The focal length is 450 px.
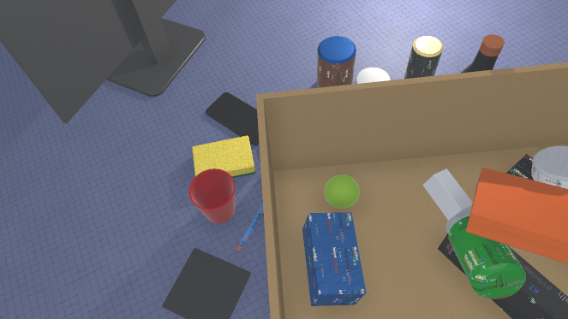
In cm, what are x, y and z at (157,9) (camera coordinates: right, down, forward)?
(-27.1, -32.1, 94.2)

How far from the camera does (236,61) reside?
102.2cm

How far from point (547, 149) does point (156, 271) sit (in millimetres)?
686

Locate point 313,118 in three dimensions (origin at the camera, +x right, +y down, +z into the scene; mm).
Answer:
(48, -66, 730)

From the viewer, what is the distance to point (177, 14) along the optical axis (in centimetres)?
111.9

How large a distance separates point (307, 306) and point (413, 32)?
65.8 cm

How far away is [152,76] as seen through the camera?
0.998 meters

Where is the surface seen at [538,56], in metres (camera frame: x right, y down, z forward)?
(0.534, -0.219, 0.982)

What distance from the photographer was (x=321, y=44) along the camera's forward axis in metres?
0.882

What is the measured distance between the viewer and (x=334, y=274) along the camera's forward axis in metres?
0.682

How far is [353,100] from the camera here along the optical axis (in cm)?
69.9

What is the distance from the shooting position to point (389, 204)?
815mm

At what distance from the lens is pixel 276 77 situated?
99.0 cm

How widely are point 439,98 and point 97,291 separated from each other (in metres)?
0.645

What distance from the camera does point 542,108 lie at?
760 mm
